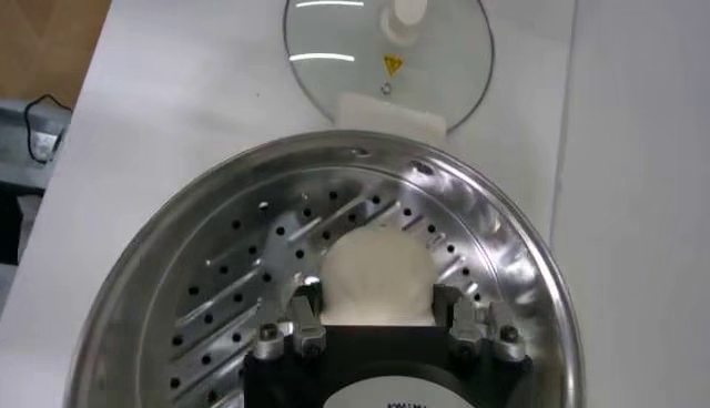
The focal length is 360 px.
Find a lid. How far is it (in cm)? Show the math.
Location: (388, 44)
Edge pixels: (290, 64), (492, 64)
Apparent size = 492 - 290 = 202 px
Real size ~ 28.2 cm
Distance = focal length * real size / apparent size = 360 * 28.2 / 202 = 50.3 cm
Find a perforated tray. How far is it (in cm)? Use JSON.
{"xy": [239, 299], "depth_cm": 26.6}
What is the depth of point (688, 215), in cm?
54.5
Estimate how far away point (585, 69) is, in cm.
54.5
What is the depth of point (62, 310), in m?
0.377
